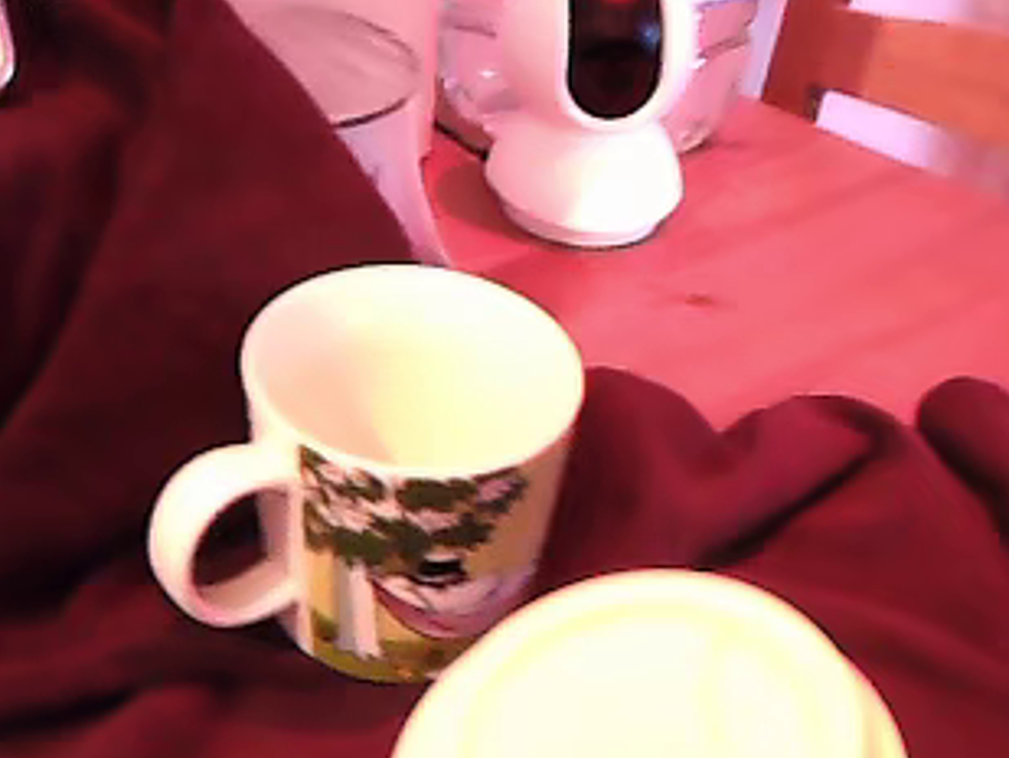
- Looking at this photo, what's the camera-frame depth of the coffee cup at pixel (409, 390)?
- approximately 38.9 cm
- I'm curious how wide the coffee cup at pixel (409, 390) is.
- approximately 7.5 cm
